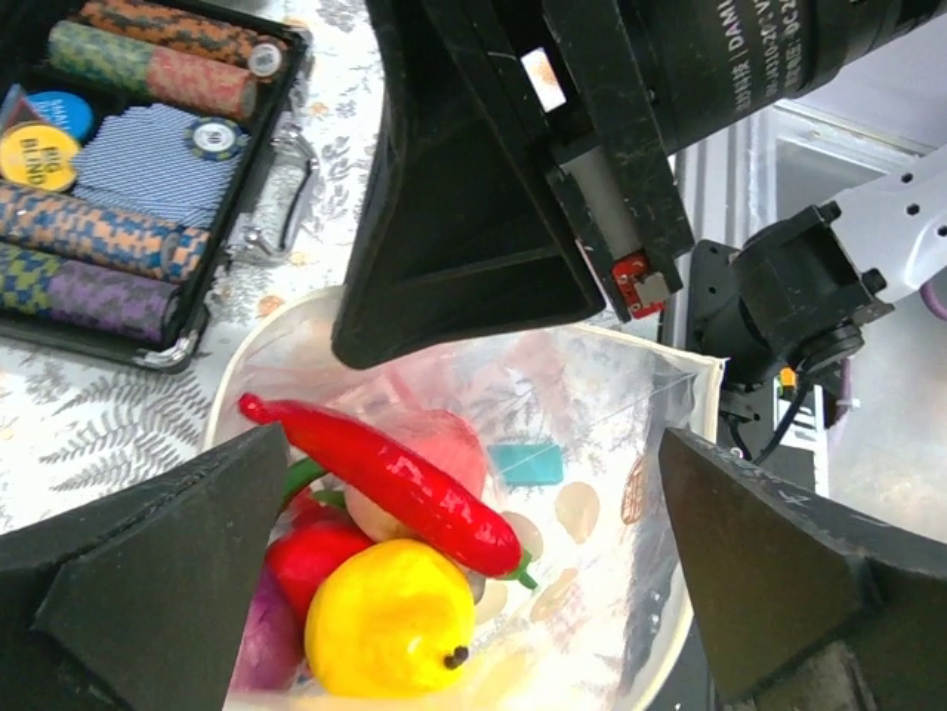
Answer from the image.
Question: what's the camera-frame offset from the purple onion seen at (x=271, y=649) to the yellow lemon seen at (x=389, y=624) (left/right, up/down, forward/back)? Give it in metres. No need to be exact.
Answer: right: 0.05 m, then up: 0.02 m, then back: 0.02 m

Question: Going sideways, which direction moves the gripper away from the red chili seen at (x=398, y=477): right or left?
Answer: right

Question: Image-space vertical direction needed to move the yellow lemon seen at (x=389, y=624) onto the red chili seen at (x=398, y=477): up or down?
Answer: up

